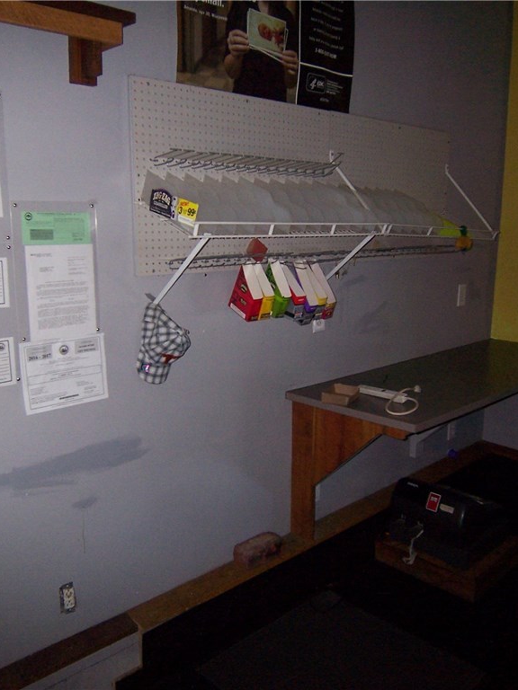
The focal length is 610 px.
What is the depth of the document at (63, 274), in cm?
186.9
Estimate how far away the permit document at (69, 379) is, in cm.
192.6
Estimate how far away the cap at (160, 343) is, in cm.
202.9
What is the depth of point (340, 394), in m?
2.421
